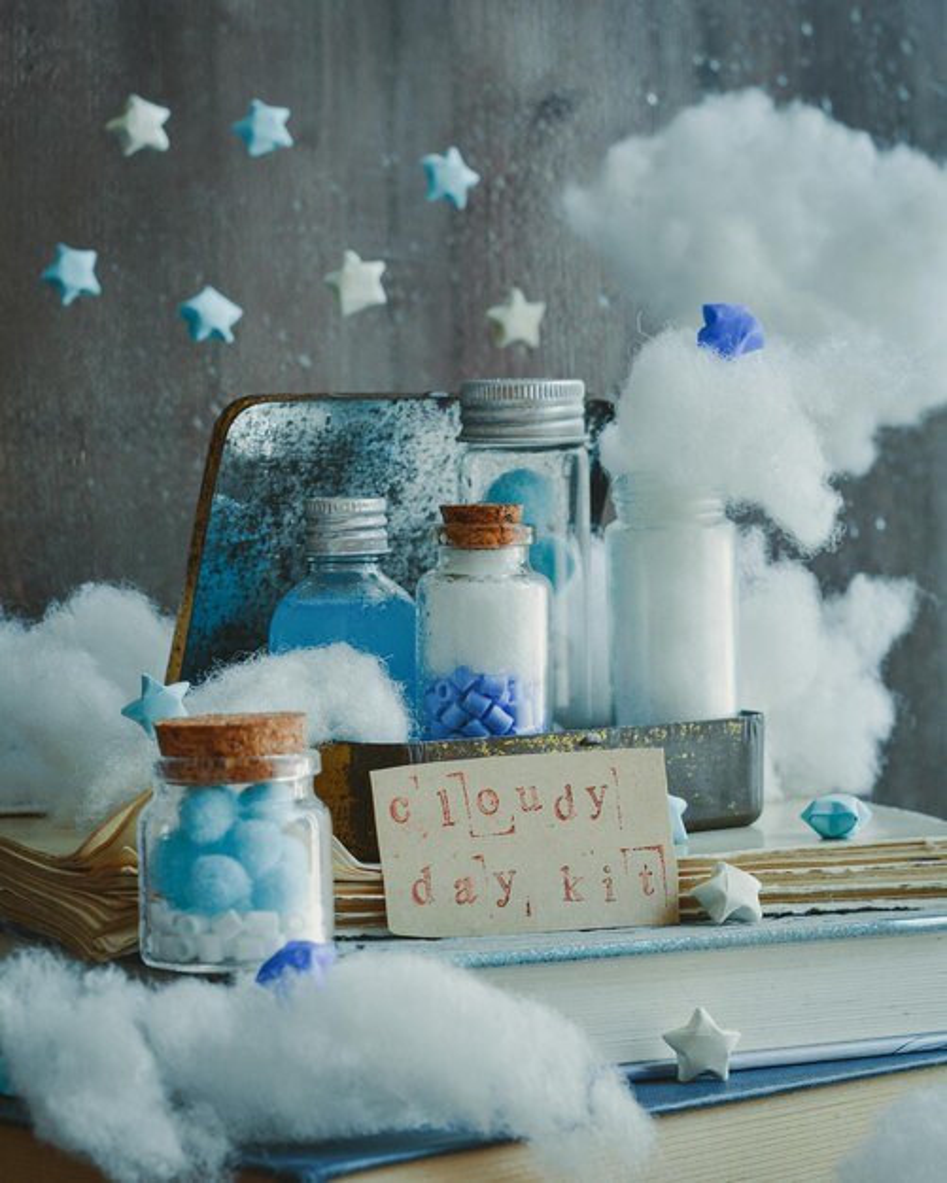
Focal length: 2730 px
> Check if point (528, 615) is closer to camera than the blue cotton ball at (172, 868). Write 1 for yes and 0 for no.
0
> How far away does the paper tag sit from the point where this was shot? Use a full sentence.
The paper tag appears at a camera distance of 49.9 cm.
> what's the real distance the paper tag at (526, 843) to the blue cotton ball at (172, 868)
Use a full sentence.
The straight-line distance between the paper tag at (526, 843) and the blue cotton ball at (172, 868) is 6.8 cm.
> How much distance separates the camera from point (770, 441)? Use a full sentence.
The photo places point (770, 441) at a depth of 57.5 cm.
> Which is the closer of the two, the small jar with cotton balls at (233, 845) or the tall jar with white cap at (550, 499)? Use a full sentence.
Of the small jar with cotton balls at (233, 845) and the tall jar with white cap at (550, 499), the lower depth value goes to the small jar with cotton balls.
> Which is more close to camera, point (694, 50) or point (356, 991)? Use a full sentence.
Between point (356, 991) and point (694, 50), the nearer to the camera turns out to be point (356, 991).
